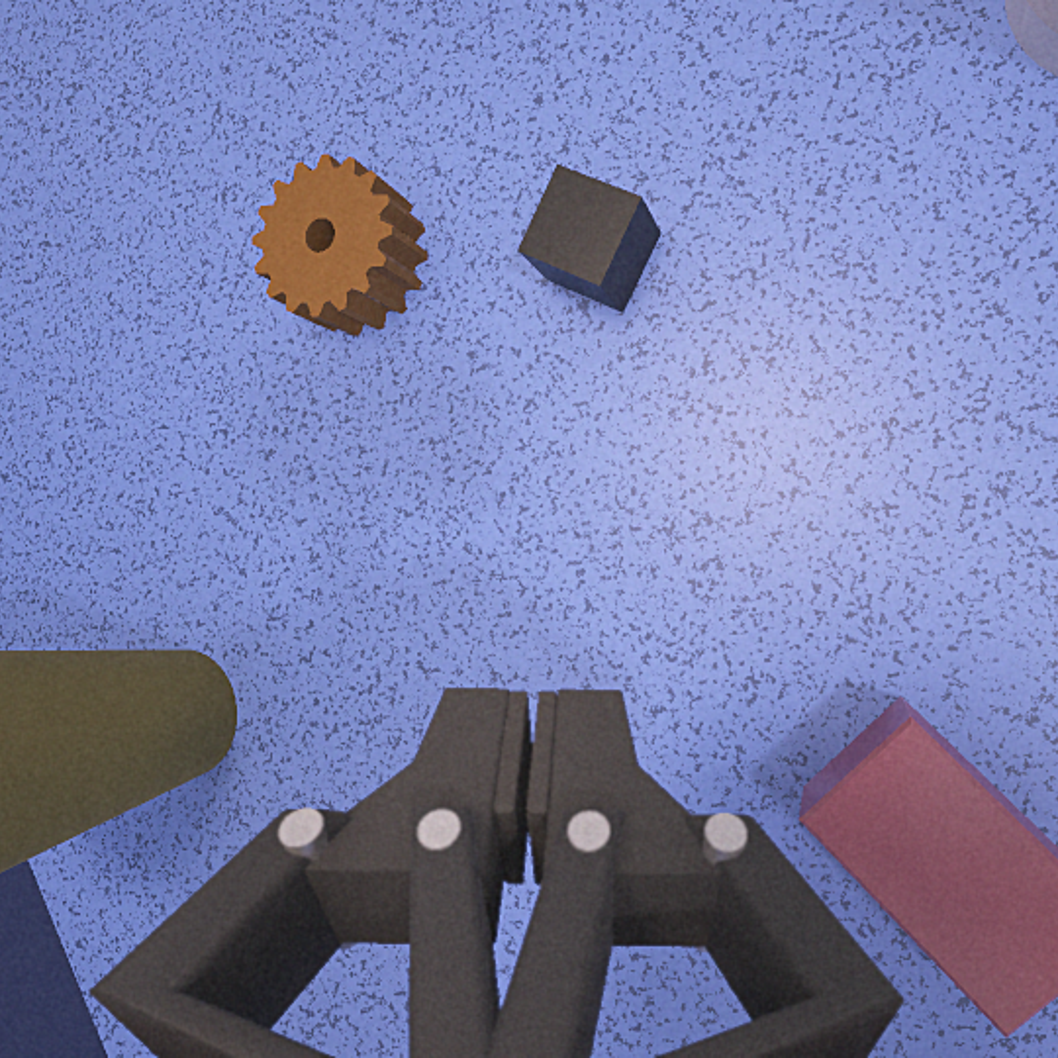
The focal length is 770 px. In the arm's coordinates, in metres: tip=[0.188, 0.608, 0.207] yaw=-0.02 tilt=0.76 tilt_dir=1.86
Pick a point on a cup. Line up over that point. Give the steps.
Cup: pixel (49, 749)
Spot straight below the gripper: (699, 637)
Error right in the picture ≈ -0.164 m
Error up in the picture ≈ -0.029 m
Picture right, in the arm's axes = (cos(yaw), sin(yaw)) = (cos(-0.02), sin(-0.02)) = (1.000, -0.020)
Picture up, in the arm's axes = (-sin(yaw), cos(yaw)) = (0.020, 1.000)
Move = error right × picture right + error up × picture up = -0.164 × (1.000, -0.020) + (-0.029) × (0.020, 1.000) = (-0.165, -0.026) m
New position = tip + move = (0.188, 0.608) + (-0.165, -0.026) = (0.023, 0.582) m
Length of the move = √((-0.165)² + (-0.026)²) = 0.167 m
Lined up to begin with (within 0.02 m)? 0.167 ≥ 0.02, so no
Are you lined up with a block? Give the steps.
Block: pixel (961, 868)
Spot straight below the gripper: (699, 637)
Error right in the picture ≈ 0.070 m
Error up in the picture ≈ -0.050 m
Picture right, in the arm's axes = (cos(yaw), sin(yaw)) = (cos(-0.02), sin(-0.02)) = (1.000, -0.020)
Picture up, in the arm's axes = (-sin(yaw), cos(yaw)) = (0.020, 1.000)
Move = error right × picture right + error up × picture up = 0.070 × (1.000, -0.020) + (-0.050) × (0.020, 1.000) = (0.069, -0.051) m
New position = tip + move = (0.188, 0.608) + (0.069, -0.051) = (0.257, 0.557) m
Length of the move = √(0.069² + (-0.051)²) = 0.086 m
Lined up (within 0.02 m)? 0.086 ≥ 0.02, so no
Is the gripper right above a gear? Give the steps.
Gear: pixel (359, 249)
Spot straight below the gripper: (699, 637)
Error right in the picture ≈ -0.108 m
Error up in the picture ≈ 0.124 m
Picture right, in the arm's axes = (cos(yaw), sin(yaw)) = (cos(-0.02), sin(-0.02)) = (1.000, -0.020)
Picture up, in the arm's axes = (-sin(yaw), cos(yaw)) = (0.020, 1.000)
Move = error right × picture right + error up × picture up = -0.108 × (1.000, -0.020) + 0.124 × (0.020, 1.000) = (-0.106, 0.126) m
New position = tip + move = (0.188, 0.608) + (-0.106, 0.126) = (0.082, 0.734) m
Length of the move = √((-0.106)² + 0.126²) = 0.165 m
Lined up (within 0.02 m)? 0.165 ≥ 0.02, so no
